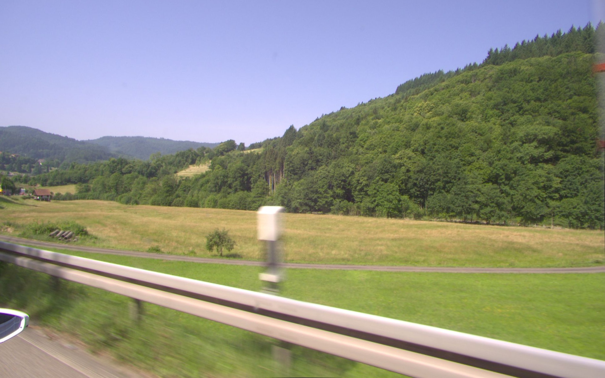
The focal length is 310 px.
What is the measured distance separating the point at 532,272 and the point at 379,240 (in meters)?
25.8

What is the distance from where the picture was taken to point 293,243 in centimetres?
6009

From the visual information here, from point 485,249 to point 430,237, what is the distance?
11.5 meters

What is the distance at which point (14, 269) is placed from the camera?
16.9 ft

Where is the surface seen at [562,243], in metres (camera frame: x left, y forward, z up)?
(-52.03, 62.03, -9.35)

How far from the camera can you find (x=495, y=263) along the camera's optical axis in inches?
1936

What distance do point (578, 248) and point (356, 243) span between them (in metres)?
40.6

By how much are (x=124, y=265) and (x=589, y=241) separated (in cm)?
8879

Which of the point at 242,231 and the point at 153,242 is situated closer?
the point at 153,242

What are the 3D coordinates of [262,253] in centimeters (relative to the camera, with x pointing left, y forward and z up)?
(697, 5341, -972)

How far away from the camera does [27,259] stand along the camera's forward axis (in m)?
4.67

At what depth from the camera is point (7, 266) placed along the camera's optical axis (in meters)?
5.12

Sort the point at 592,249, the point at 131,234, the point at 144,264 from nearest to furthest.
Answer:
the point at 144,264 → the point at 592,249 → the point at 131,234

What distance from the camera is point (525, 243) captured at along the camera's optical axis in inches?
2453

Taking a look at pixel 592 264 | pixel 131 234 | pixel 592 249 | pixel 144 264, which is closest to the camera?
pixel 144 264

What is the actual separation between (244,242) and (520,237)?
59.7 m

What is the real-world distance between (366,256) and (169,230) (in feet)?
157

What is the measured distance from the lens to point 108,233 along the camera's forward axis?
69534 mm

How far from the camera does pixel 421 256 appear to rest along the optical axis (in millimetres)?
52625

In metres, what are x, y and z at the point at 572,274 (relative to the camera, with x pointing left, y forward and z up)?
(-36.44, 41.87, -10.41)

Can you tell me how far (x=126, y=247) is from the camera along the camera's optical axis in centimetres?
5082

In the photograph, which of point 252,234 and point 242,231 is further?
point 242,231

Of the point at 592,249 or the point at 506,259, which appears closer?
the point at 506,259
